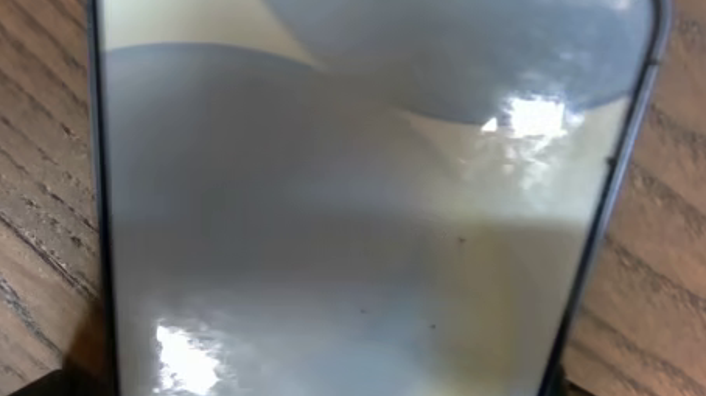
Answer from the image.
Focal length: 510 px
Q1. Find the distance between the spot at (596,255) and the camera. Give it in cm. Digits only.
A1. 9.2

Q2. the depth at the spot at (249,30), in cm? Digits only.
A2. 7.5

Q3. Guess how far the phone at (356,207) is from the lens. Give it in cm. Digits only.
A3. 8.5

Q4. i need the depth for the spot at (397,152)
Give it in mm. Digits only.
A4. 82

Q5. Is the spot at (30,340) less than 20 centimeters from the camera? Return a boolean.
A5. True

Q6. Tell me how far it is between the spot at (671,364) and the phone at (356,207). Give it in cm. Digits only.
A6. 7.0

